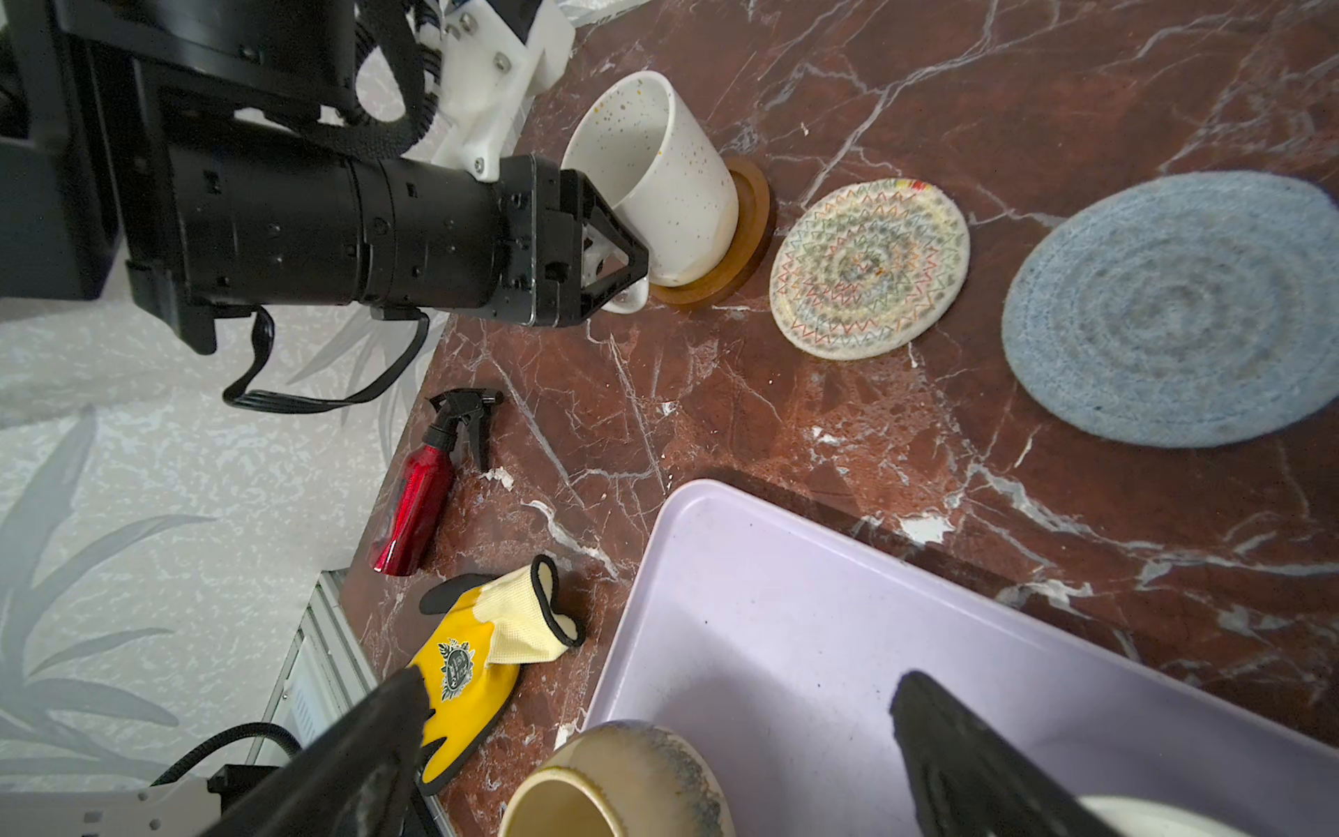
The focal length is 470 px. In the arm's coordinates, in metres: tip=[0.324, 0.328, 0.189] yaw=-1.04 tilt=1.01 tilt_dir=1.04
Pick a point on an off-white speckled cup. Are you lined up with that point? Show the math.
Off-white speckled cup: at (653, 182)
Where the gripper would land if it went straight down: (870, 644)
Offset right in the picture ~ -0.052 m
Offset up in the picture ~ 0.217 m
Picture right, in the arm's axes = (cos(yaw), sin(yaw)) = (cos(-1.04), sin(-1.04)) = (0.506, -0.862)
Picture up, in the arm's axes = (-sin(yaw), cos(yaw)) = (0.862, 0.506)
Move = offset right * picture right + offset up * picture up = -0.052 * (0.506, -0.862) + 0.217 * (0.862, 0.506) = (0.161, 0.155) m
New position = tip + move = (0.324, 0.328) + (0.161, 0.155) = (0.485, 0.483) m
Length of the move = sqrt(0.161**2 + 0.155**2) = 0.223 m
Lined up (within 0.02 m)? 0.223 >= 0.02, so no
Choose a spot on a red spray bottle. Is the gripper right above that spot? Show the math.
Red spray bottle: at (417, 499)
Where the gripper would land if it went straight down: (870, 644)
Offset right in the picture ~ -0.384 m
Offset up in the picture ~ 0.109 m
Picture right, in the arm's axes = (cos(yaw), sin(yaw)) = (cos(-1.04), sin(-1.04)) = (0.506, -0.862)
Picture up, in the arm's axes = (-sin(yaw), cos(yaw)) = (0.862, 0.506)
Move = offset right * picture right + offset up * picture up = -0.384 * (0.506, -0.862) + 0.109 * (0.862, 0.506) = (-0.100, 0.386) m
New position = tip + move = (0.324, 0.328) + (-0.100, 0.386) = (0.224, 0.714) m
Length of the move = sqrt((-0.100)**2 + 0.386**2) = 0.399 m
Lined up (within 0.02 m)? 0.399 >= 0.02, so no
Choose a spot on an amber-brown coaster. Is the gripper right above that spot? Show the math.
Amber-brown coaster: at (750, 232)
Where the gripper would land if it went straight down: (870, 644)
Offset right in the picture ~ -0.035 m
Offset up in the picture ~ 0.236 m
Picture right, in the arm's axes = (cos(yaw), sin(yaw)) = (cos(-1.04), sin(-1.04)) = (0.506, -0.862)
Picture up, in the arm's axes = (-sin(yaw), cos(yaw)) = (0.862, 0.506)
Move = offset right * picture right + offset up * picture up = -0.035 * (0.506, -0.862) + 0.236 * (0.862, 0.506) = (0.186, 0.150) m
New position = tip + move = (0.324, 0.328) + (0.186, 0.150) = (0.510, 0.478) m
Length of the move = sqrt(0.186**2 + 0.150**2) = 0.239 m
Lined up (within 0.02 m)? 0.239 >= 0.02, so no
